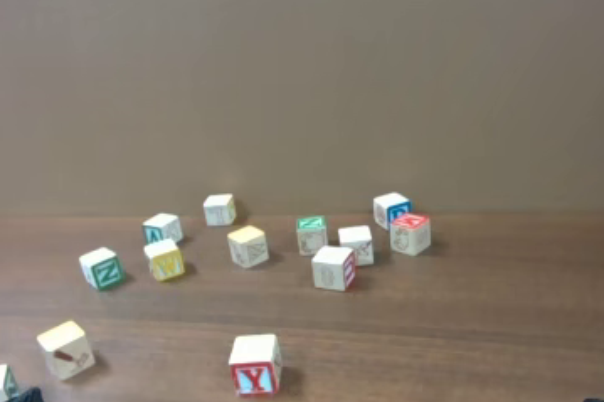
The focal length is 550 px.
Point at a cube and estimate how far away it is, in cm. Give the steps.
Pixel: (256, 352)
Edge pixels: (255, 335), (255, 394)
Span in pixels = 394 - 335 = 59 px
Actual span ~ 4.1 cm
Distance from the camera = focal length * actual span / span in pixels = 550 * 4.1 / 59 = 38.2 cm
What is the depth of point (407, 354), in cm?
40.8
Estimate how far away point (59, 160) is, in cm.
73.4
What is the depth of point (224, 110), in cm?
64.1
